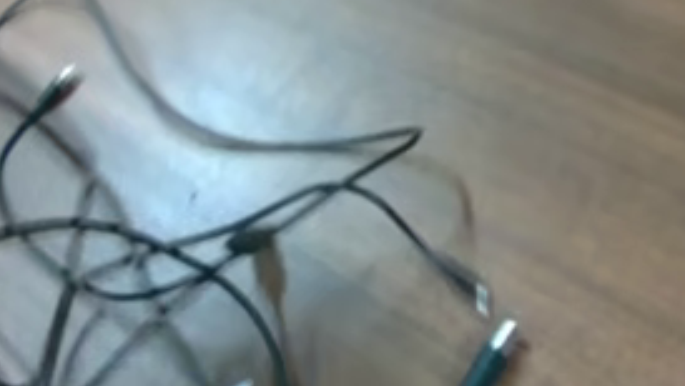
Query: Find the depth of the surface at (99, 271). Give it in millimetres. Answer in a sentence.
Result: It's 426 mm away.
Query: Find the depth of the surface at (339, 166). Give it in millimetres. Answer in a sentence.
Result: It's 422 mm away.
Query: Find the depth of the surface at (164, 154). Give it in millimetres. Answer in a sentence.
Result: It's 450 mm away.
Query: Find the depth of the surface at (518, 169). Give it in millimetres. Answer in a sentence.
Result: It's 399 mm away.
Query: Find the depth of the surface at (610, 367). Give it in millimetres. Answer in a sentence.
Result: It's 349 mm away.
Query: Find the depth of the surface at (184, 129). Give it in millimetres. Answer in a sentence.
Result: It's 455 mm away.
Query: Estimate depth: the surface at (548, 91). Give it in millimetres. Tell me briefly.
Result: Estimated at 414 mm.
